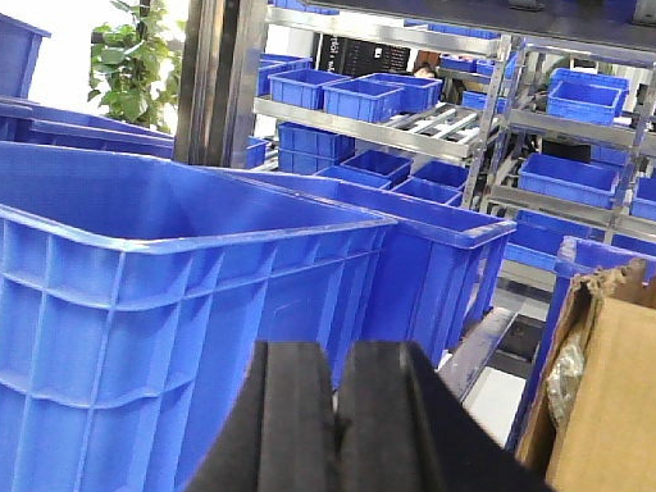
Next, the distance between the spot at (341, 446) and the spot at (465, 3). I need it in inches.
Close to 35.3 inches.

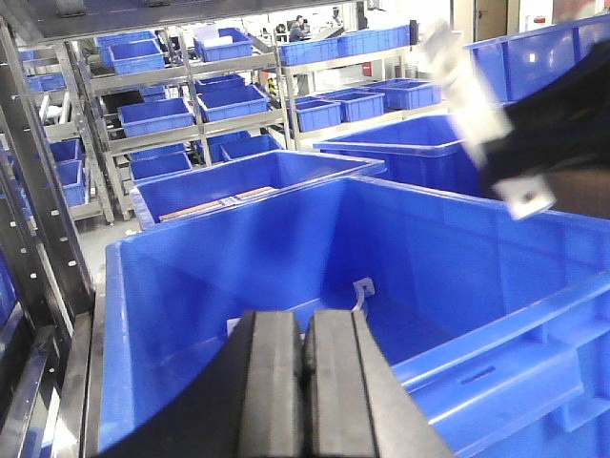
Next, the distance between the spot at (226, 243) and the spot at (411, 351). I need it in inches.
Close to 9.8 inches.

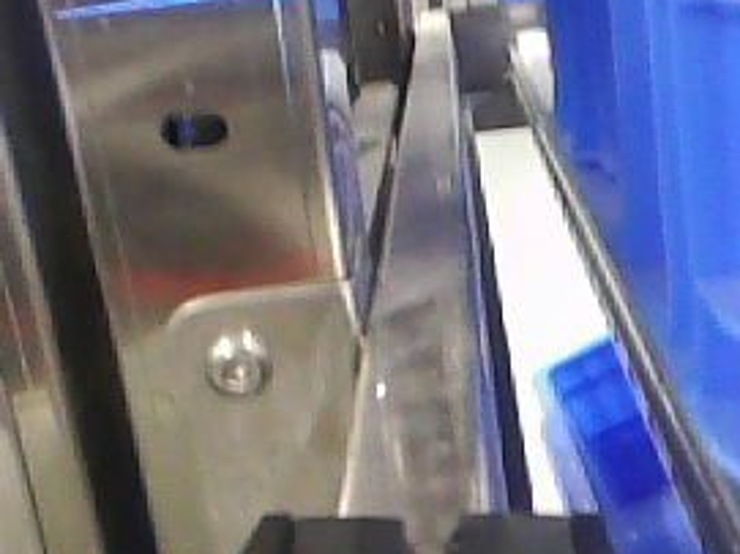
Next, the distance between the spot at (473, 380) and the spot at (678, 429). I need it in inches.
Close to 3.3 inches.

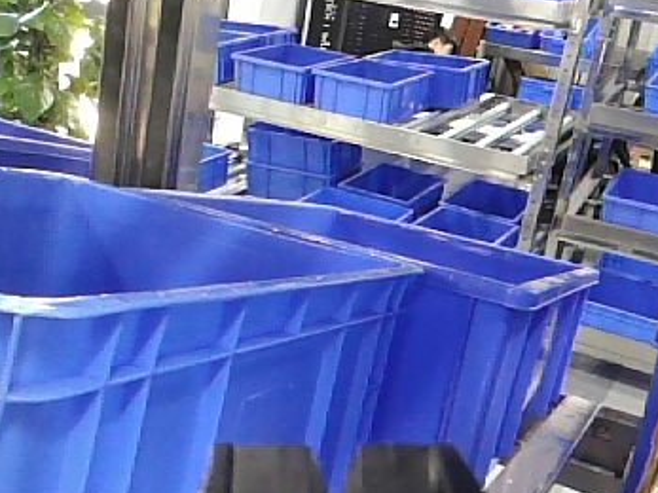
Next, the distance between the spot at (351, 247) and the spot at (514, 292). I need it in inches.
Close to 4.5 inches.

